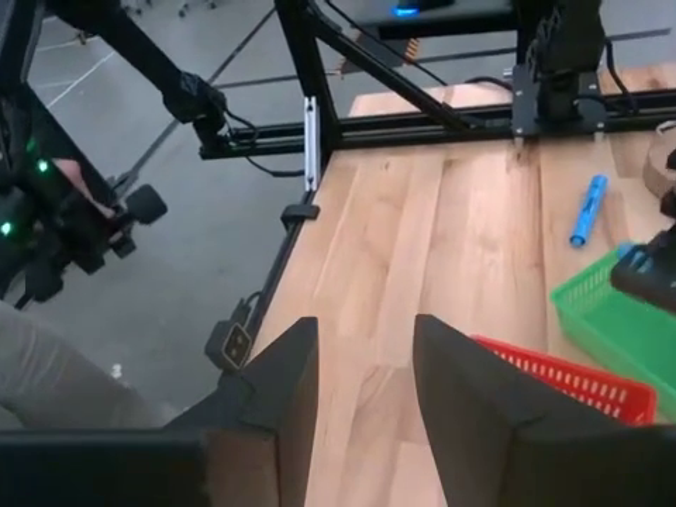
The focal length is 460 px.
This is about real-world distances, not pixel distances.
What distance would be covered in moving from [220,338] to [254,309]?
0.080m

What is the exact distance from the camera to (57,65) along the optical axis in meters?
4.108

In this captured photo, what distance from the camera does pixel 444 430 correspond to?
0.086m

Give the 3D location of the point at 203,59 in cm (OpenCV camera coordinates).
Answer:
(-107.6, -154.7, 360.6)

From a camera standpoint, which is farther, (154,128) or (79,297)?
(154,128)

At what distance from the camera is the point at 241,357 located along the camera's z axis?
0.536m

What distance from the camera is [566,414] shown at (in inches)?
2.46

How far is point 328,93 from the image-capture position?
751mm

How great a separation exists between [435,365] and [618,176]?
63.8 cm

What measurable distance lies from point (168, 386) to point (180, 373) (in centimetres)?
5.8

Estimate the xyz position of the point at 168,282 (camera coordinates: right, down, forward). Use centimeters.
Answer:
(-72.9, 12.4, 193.2)

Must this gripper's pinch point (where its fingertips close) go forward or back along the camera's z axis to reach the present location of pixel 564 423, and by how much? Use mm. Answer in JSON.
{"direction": "back", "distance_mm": 49}

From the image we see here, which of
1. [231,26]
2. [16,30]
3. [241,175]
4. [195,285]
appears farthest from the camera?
[231,26]

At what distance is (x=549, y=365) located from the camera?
40.6 cm

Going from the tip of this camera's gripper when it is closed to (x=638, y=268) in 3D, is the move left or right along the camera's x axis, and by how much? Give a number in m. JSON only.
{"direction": "right", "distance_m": 0.200}

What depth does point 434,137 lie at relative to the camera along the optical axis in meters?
0.751

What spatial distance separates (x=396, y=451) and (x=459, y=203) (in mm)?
354

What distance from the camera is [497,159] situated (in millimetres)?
691

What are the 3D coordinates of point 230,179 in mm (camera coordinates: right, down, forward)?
(-564, -385, 2367)

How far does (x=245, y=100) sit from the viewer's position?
291.8 cm

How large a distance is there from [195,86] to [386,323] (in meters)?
0.541

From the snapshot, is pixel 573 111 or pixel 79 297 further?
pixel 79 297

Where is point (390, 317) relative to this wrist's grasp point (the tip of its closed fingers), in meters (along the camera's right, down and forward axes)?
(0.055, 0.057, 0.434)

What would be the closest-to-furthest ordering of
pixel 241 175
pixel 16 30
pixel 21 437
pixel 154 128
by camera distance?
1. pixel 21 437
2. pixel 16 30
3. pixel 241 175
4. pixel 154 128

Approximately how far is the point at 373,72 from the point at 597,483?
71.1 cm

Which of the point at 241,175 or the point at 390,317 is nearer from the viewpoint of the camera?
the point at 390,317

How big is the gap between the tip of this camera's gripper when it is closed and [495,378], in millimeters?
40
